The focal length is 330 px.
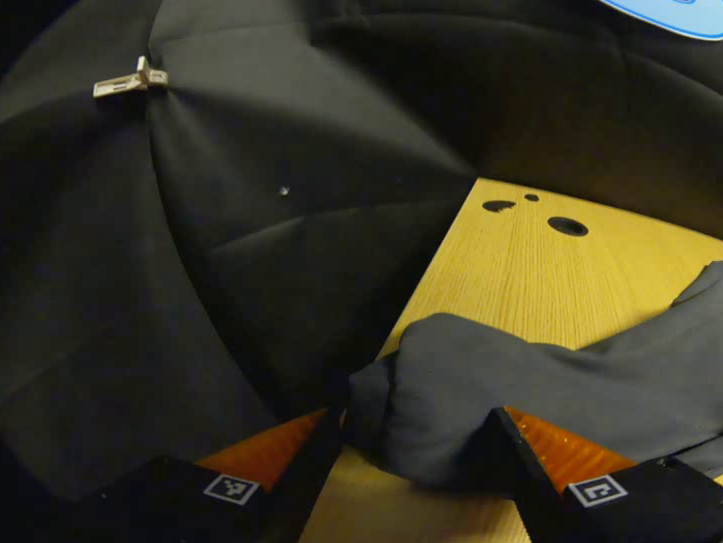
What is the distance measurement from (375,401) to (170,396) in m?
0.391

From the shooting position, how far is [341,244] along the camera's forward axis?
1.616 feet

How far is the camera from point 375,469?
13.6 centimetres

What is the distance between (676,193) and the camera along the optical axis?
0.972ft

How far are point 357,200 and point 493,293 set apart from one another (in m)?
0.290

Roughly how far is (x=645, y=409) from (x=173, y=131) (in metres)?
0.547

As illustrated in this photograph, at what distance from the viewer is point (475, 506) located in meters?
0.108

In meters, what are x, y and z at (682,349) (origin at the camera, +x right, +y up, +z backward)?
(0.236, -0.070, -0.142)

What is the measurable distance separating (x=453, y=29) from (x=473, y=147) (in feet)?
0.692

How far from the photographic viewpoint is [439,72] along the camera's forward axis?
33.9 centimetres

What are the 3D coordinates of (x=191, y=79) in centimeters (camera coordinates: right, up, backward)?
(-23.5, 27.2, -29.8)

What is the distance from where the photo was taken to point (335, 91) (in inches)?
14.85

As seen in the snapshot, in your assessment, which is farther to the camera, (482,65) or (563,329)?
(482,65)

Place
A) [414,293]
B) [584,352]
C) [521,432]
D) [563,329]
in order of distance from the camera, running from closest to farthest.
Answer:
[521,432] < [584,352] < [563,329] < [414,293]

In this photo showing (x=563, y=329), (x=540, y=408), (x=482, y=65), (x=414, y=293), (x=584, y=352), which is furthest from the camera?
(x=482, y=65)

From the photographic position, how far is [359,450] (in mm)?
147

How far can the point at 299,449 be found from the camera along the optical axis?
10.3 cm

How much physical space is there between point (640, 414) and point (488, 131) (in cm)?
43.4

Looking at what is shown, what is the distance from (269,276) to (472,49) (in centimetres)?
44.9

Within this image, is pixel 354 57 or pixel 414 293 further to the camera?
pixel 354 57

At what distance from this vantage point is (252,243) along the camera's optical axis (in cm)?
43.1

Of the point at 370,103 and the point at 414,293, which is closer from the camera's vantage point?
the point at 414,293

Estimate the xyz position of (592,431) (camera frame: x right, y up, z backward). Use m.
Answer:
(0.121, -0.102, -0.121)
